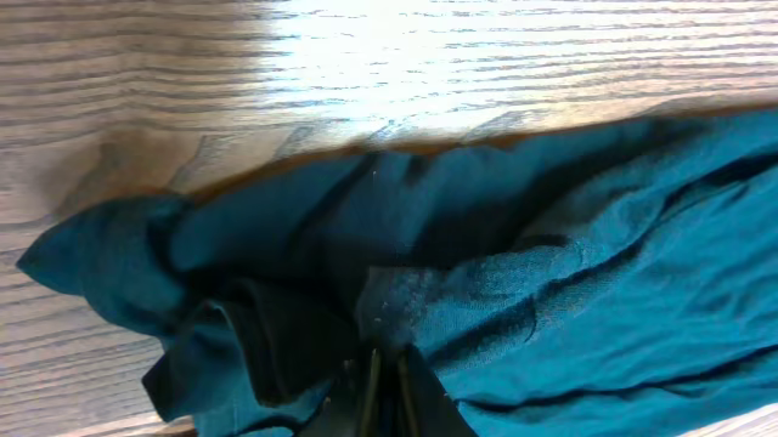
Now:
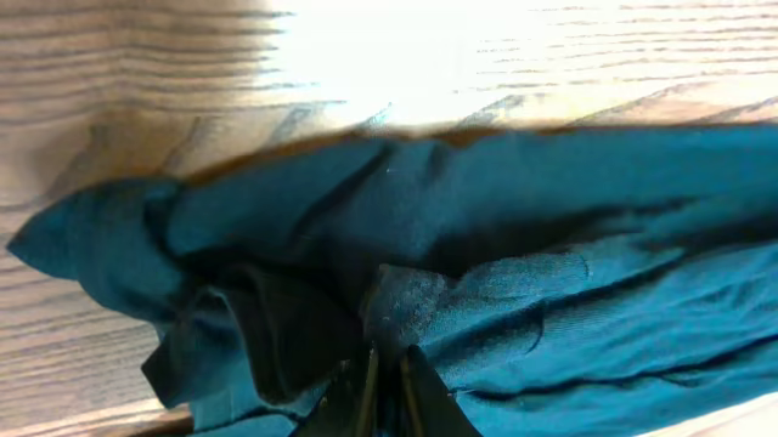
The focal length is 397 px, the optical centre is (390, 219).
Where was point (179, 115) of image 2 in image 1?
[186, 134]
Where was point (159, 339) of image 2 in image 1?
[164, 352]
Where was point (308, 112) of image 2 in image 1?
[311, 130]
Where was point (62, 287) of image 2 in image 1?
[69, 301]
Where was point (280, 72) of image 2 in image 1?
[284, 92]
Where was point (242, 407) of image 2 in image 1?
[245, 419]
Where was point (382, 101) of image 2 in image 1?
[384, 119]
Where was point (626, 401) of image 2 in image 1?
[627, 411]
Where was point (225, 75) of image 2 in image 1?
[231, 96]
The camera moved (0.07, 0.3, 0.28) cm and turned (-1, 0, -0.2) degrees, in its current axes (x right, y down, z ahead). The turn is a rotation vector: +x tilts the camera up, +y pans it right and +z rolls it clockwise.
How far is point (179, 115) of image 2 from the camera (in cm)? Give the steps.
In image 1: (186, 134)
Lens distortion: small
With the camera's turn undone = (186, 134) rotated by (1, 0, 0.2) degrees = (186, 126)
Parallax in y = 126 - 115 = 11 px
Pixels from centre = 126 - 219 = -93 px
Depth = (focal length * move down - pixels from centre * move ahead) / parallax = (397 * 0.3 - (-93) * 0.28) / 11 = (119.1 - (-26.04)) / 11 = 145.14 / 11 = 13.2 cm
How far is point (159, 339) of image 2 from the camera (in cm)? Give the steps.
In image 1: (164, 352)
Lens distortion: small
With the camera's turn undone = (164, 352) rotated by (1, 0, 0.2) degrees = (165, 344)
Parallax in x = 165 - 159 = 6 px, too small to triangulate
Depth by eye ≈ 15.7 cm
